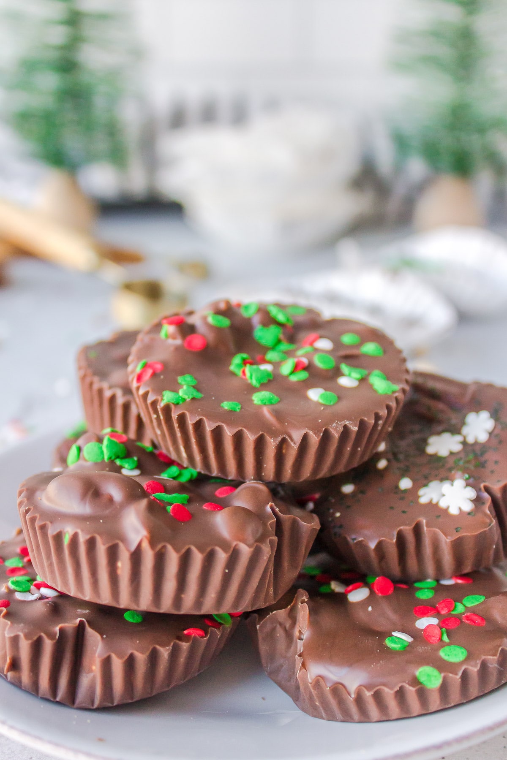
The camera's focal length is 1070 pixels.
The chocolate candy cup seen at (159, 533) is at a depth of 229 millimetres.
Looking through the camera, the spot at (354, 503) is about 267 millimetres away.
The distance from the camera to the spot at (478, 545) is 254 millimetres.
